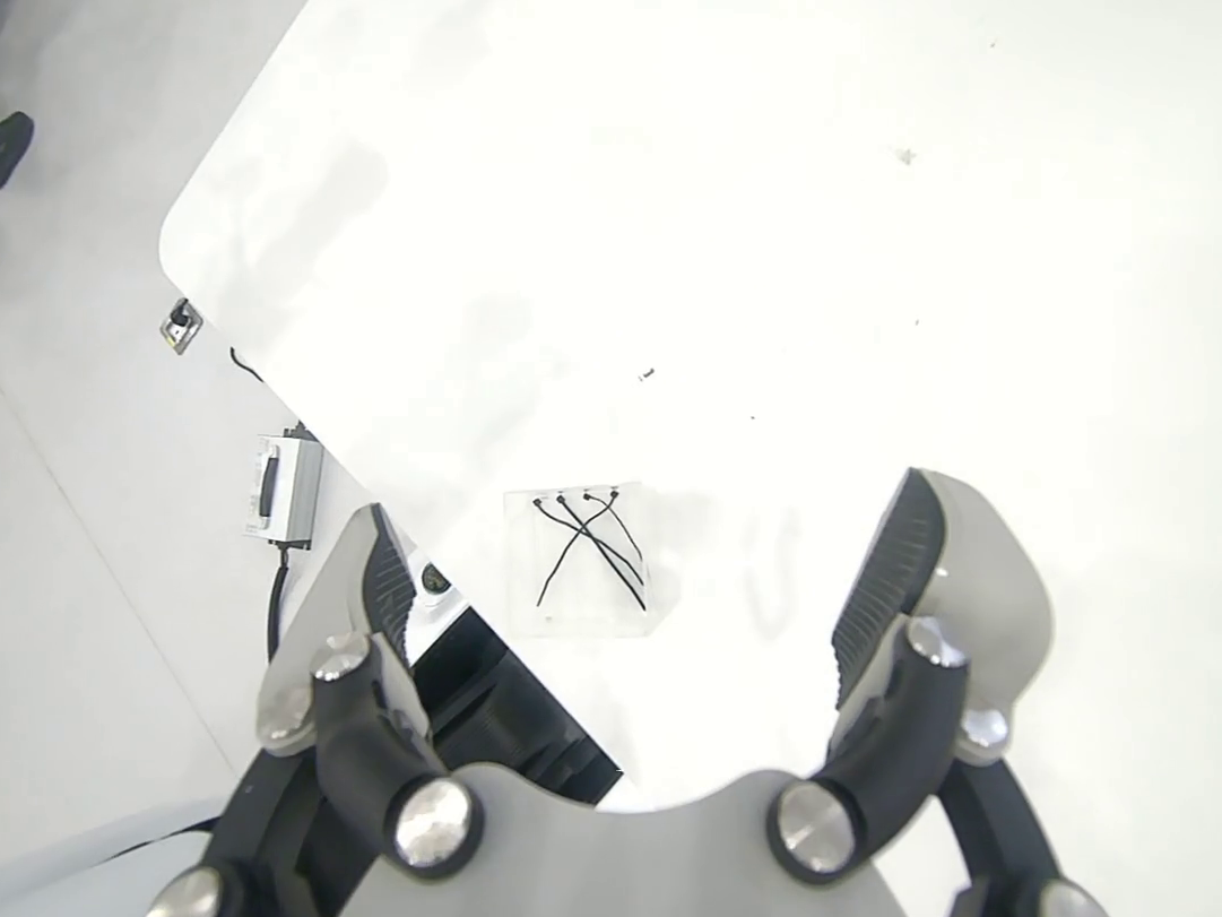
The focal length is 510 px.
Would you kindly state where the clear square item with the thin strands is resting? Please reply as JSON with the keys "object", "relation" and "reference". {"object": "clear square item with thin strands", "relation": "on", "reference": "white table"}
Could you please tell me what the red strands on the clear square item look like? The strands are actually black, and they are thin and cross over one another.
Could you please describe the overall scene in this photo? The view looks down past a two-fingered gripper at a large white surface with a rounded corner. A clear, roughly square item with thin black strands lies between the gripper's fingers. To the left is a pale floor with a silver-grey box and a black cable.
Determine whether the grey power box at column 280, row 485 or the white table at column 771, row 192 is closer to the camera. The white table
